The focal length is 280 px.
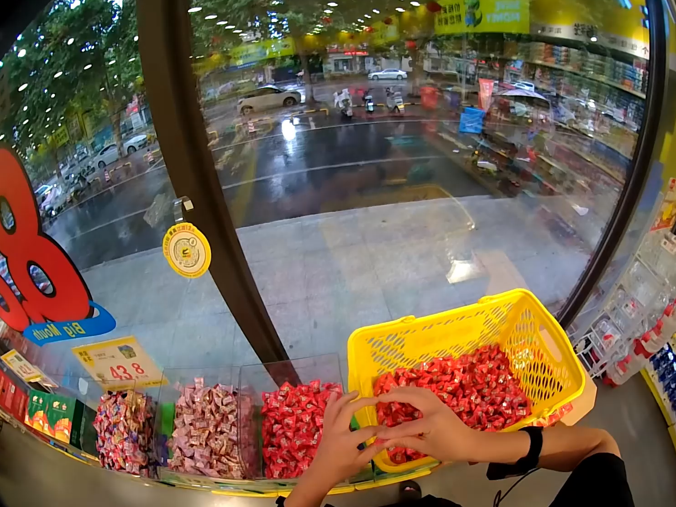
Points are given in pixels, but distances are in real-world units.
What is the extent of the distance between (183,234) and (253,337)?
370 millimetres

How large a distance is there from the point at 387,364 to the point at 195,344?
6.431 ft

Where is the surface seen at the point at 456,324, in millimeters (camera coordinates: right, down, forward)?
(277, 166, 599)

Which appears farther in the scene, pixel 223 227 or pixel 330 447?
pixel 223 227

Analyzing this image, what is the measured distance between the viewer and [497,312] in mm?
599

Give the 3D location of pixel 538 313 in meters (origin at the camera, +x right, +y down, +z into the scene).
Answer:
(0.476, 0.140, 0.532)

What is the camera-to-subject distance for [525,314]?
576 millimetres

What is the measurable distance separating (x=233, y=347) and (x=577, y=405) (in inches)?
85.95

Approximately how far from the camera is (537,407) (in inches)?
19.31

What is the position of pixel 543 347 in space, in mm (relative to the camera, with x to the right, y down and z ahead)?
(493, 224, 512)

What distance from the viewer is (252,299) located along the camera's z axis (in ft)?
2.010

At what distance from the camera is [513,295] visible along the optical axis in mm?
569

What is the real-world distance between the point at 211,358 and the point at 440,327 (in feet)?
6.383

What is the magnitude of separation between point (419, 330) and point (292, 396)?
15.08 inches

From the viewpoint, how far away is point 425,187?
109.4cm

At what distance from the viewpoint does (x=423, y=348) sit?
24.91 inches

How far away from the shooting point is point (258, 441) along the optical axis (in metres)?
0.603

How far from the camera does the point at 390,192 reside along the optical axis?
1053mm

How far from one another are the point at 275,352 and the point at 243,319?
16.9cm
